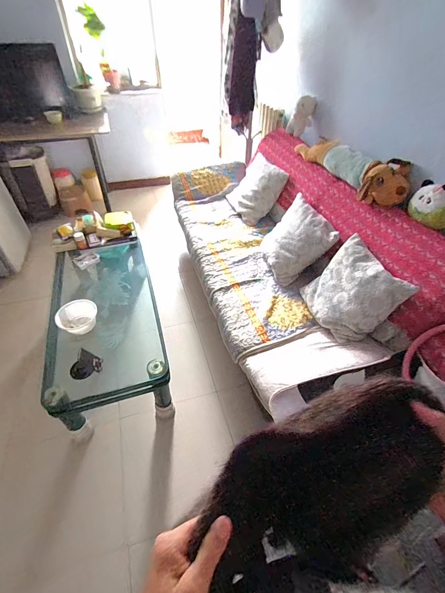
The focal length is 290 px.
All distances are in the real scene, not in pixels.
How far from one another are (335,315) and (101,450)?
1269 mm

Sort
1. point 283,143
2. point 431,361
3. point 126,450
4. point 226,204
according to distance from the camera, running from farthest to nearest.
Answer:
point 226,204 → point 283,143 → point 126,450 → point 431,361

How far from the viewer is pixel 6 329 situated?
2.157m

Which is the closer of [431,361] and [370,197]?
[431,361]

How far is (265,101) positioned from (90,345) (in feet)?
7.036

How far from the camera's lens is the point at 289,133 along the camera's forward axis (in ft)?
6.703

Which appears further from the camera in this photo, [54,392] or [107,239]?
[107,239]

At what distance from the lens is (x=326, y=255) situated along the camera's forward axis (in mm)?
1618

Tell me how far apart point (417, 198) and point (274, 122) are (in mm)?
1455

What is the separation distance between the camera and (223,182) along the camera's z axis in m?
2.340

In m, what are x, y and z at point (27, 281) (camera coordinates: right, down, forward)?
(-1.566, -0.119, 2.336)

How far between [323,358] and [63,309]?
46.79 inches

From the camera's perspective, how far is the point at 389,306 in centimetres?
118.1

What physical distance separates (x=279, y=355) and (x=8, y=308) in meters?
2.068

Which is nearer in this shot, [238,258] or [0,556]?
[0,556]

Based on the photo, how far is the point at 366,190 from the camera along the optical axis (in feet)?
4.593

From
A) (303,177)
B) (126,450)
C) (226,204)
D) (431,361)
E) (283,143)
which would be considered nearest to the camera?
(431,361)

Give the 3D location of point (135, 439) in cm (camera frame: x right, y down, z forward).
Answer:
(-42.2, 69.3, 140.7)

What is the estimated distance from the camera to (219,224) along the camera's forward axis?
2.064 meters

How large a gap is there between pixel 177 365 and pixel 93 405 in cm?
100.1

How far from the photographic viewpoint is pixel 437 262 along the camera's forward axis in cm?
113.9

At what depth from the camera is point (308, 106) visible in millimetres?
1846

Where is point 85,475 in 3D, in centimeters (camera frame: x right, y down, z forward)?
(-62.9, 81.9, 133.1)
